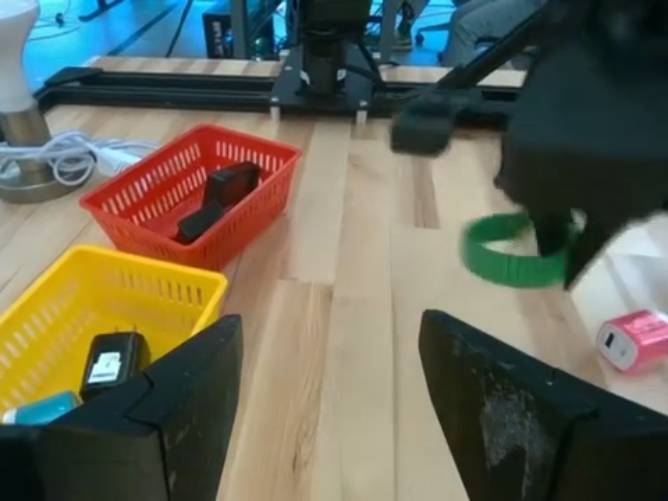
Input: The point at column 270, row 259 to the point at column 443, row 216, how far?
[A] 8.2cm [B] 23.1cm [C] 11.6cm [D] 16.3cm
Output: [D]
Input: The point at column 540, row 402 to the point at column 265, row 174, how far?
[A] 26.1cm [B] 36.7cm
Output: [B]
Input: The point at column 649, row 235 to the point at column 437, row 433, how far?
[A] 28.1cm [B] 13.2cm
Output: [A]
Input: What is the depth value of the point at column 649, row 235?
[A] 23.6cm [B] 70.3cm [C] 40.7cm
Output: [C]
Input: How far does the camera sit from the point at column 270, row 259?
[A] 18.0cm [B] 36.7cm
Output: [B]
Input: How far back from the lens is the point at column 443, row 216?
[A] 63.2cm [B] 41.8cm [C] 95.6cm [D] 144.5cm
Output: [B]
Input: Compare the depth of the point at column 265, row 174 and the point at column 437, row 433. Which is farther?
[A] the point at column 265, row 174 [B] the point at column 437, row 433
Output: [A]
